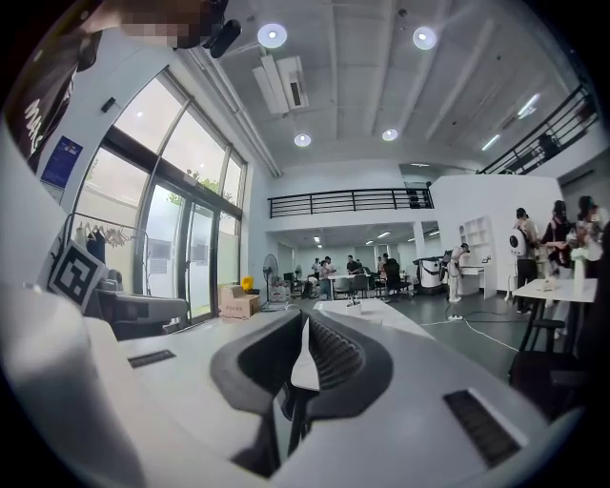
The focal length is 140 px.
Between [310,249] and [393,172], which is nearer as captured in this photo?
[393,172]

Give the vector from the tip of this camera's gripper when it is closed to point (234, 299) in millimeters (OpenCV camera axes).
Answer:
(-1438, 1156, 2484)

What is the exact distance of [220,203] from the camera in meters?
3.031

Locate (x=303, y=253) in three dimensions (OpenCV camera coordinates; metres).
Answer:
(-0.177, 0.708, 7.541)

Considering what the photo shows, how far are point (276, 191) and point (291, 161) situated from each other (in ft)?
4.563

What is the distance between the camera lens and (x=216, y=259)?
282.1 cm

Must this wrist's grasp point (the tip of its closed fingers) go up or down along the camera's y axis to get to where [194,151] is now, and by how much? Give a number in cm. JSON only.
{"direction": "up", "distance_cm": 192.8}

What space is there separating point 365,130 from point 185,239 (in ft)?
21.957

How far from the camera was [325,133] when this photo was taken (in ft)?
15.904

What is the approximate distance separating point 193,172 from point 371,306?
3.695 metres

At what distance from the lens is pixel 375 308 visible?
3.557 ft

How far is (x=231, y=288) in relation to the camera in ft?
8.691

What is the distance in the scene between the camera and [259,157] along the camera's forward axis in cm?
444.0

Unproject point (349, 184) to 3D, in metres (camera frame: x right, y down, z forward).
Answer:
(1.563, -2.039, 5.001)

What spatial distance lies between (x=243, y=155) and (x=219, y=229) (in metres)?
2.455

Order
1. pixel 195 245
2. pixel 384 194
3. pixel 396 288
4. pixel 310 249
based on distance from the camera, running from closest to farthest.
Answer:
pixel 195 245 → pixel 396 288 → pixel 384 194 → pixel 310 249

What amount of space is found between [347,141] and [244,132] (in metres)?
4.016

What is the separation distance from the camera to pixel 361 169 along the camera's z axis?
5.021 m

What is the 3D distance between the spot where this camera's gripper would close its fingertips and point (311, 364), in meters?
0.576

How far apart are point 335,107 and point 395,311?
18.634 ft

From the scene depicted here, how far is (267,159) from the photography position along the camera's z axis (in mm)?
4552

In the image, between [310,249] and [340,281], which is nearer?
[340,281]

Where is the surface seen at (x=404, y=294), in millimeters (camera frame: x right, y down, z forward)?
(2932, 1665, 3680)

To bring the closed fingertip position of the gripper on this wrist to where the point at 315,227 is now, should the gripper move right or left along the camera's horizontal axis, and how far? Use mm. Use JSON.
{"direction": "right", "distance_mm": 308}

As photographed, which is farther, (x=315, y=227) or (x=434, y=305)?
(x=315, y=227)

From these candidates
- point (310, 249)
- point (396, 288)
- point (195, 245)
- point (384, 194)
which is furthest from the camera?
point (310, 249)

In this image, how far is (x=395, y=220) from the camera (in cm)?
437.1
